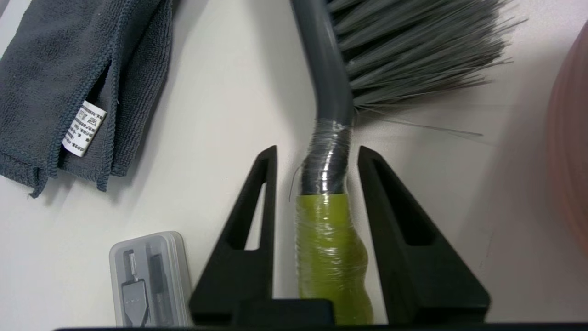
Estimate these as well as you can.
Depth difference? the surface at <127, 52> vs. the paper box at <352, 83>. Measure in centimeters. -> No paper box in view, so I can't say.
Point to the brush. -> <328, 137>
